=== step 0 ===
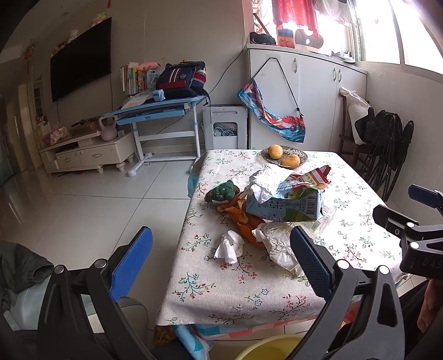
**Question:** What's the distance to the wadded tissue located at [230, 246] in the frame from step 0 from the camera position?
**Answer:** around 23.9 cm

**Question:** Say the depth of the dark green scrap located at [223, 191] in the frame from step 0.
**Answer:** around 32.5 cm

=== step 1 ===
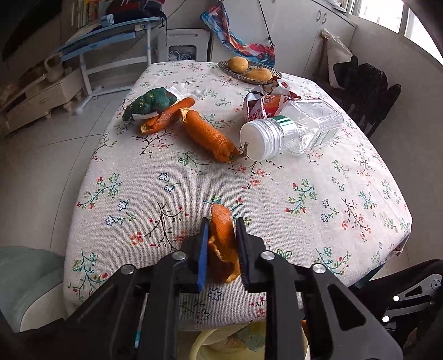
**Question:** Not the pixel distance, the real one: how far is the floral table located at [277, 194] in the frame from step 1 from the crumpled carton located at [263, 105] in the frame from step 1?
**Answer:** around 10.8 cm

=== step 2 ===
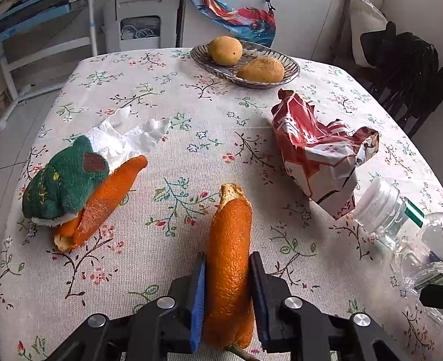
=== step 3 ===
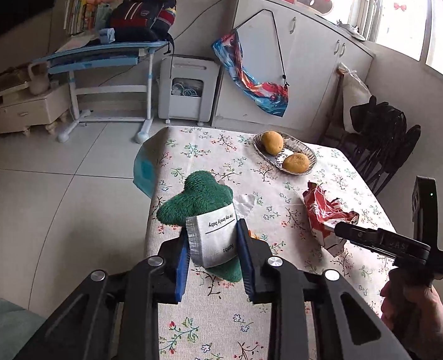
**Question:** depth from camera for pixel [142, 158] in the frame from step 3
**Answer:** around 50.5 cm

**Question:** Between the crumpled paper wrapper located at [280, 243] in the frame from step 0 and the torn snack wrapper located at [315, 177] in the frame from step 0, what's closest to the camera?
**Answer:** the crumpled paper wrapper

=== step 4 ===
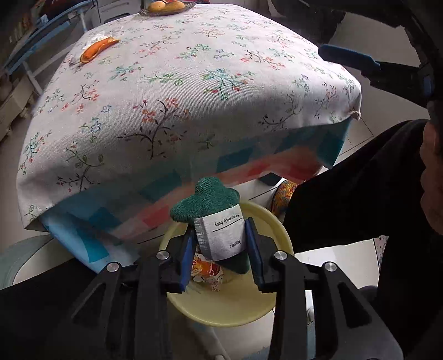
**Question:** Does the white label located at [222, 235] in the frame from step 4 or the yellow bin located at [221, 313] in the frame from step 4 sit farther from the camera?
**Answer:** the yellow bin

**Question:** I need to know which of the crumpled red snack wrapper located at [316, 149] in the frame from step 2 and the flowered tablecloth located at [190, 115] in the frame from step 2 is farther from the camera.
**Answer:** the flowered tablecloth

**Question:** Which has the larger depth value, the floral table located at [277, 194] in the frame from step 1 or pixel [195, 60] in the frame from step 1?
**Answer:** pixel [195, 60] in the frame from step 1

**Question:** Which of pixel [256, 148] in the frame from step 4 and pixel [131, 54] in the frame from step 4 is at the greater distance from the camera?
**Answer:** pixel [256, 148] in the frame from step 4

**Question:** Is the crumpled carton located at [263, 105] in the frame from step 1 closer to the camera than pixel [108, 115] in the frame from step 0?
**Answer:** yes

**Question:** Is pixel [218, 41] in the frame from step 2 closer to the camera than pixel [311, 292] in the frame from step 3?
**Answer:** no

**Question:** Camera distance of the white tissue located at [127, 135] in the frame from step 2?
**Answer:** around 18.0 cm

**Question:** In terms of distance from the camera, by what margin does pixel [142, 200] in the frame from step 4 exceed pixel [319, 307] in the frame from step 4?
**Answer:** around 17.0 cm

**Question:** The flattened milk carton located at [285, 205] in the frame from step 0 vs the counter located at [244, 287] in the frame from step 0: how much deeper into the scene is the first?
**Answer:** around 4.1 cm

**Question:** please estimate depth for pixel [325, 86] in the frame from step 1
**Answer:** around 104.2 cm

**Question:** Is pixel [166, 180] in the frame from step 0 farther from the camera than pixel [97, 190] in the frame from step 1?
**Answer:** yes

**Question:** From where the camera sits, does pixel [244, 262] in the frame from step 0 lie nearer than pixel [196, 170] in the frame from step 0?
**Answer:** yes

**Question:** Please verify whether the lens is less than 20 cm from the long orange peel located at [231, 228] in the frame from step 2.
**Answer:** yes

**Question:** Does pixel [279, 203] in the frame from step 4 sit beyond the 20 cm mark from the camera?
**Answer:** yes

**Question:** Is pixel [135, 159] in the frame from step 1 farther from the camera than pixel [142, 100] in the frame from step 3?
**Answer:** no

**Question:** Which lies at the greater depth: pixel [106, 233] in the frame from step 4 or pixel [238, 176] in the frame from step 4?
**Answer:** pixel [238, 176] in the frame from step 4

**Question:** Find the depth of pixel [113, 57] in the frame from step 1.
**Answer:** around 92.9 cm

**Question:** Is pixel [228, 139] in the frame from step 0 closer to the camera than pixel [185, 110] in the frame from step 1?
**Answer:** no

